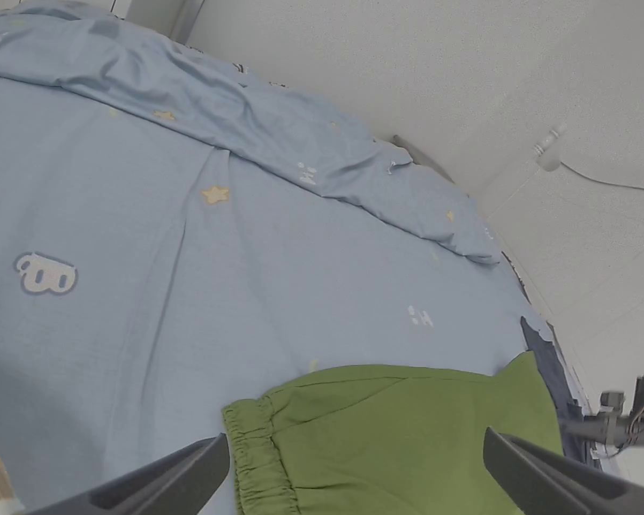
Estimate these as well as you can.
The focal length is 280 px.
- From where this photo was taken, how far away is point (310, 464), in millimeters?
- The z-distance from the camera to point (310, 464) is 140 mm.
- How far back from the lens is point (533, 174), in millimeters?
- Seen from the camera, point (533, 174) lies at a depth of 980 mm.
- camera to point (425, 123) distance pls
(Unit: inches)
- From the lens, point (425, 123) is about 55.6 in away.
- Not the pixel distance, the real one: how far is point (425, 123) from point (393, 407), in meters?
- Going straight from point (425, 123) to point (393, 407) covers 1.572 m.
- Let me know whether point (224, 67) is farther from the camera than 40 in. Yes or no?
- No
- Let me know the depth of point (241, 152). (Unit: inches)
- The z-distance from the camera to point (241, 152) is 15.6 in.
